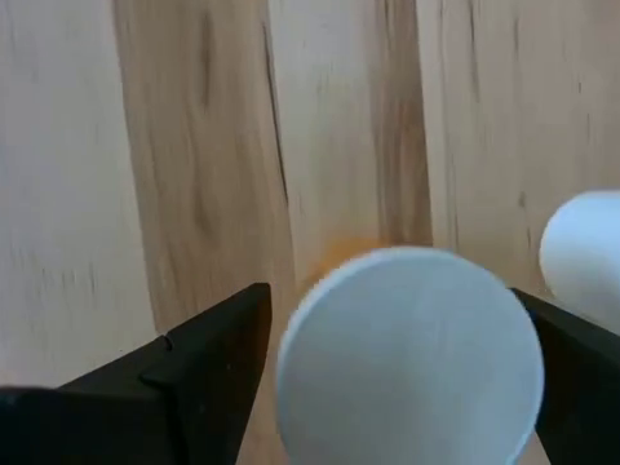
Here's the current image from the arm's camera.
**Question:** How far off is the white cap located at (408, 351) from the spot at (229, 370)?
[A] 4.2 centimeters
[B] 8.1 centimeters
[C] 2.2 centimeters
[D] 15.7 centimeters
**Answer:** [A]

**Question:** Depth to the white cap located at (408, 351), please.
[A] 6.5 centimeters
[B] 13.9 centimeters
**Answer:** [A]

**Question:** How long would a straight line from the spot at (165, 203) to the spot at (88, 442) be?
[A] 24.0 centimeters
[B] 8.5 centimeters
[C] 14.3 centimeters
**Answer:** [B]

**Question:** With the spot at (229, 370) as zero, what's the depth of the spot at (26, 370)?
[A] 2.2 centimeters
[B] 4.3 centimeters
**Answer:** [B]

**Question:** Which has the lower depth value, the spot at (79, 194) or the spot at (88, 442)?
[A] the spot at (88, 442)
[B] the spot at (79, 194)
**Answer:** [A]

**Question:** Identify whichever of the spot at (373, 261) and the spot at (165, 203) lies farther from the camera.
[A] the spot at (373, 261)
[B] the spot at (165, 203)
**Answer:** [B]

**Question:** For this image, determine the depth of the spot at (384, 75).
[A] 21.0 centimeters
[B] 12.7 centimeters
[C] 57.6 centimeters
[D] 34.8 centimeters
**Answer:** [B]

